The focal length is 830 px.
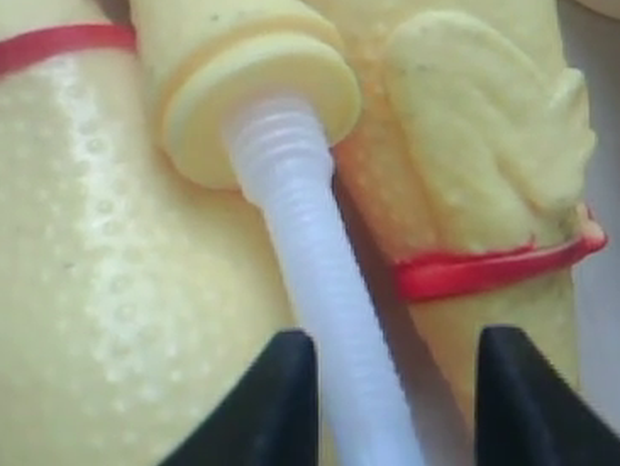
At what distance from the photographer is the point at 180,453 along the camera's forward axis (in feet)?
0.289

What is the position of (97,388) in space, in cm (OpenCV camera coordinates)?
(-3.8, 2.8, 15.9)

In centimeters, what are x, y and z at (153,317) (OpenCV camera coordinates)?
(-2.9, 1.6, 16.4)

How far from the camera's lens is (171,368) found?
160 mm

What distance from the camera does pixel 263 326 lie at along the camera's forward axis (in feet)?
0.557

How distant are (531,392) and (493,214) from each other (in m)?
0.088

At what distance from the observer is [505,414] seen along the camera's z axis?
95 millimetres

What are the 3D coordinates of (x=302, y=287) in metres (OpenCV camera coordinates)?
(-0.001, 0.009, 0.137)

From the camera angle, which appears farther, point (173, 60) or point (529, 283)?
point (529, 283)

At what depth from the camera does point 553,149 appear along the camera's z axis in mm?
175

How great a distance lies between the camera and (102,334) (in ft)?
0.532

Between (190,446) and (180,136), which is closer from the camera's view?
(190,446)

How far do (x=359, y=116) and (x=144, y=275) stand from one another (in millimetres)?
57

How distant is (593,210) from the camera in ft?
0.866

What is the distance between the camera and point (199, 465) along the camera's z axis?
85 mm

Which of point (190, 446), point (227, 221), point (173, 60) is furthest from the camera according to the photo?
point (227, 221)

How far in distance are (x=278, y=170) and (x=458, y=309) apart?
6.5 cm

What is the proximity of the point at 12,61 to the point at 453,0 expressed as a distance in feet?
0.308

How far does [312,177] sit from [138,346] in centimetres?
4.6

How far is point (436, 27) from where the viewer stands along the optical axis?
0.558 ft

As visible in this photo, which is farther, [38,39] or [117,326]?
[38,39]

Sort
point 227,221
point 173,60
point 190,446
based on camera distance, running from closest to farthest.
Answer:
1. point 190,446
2. point 173,60
3. point 227,221
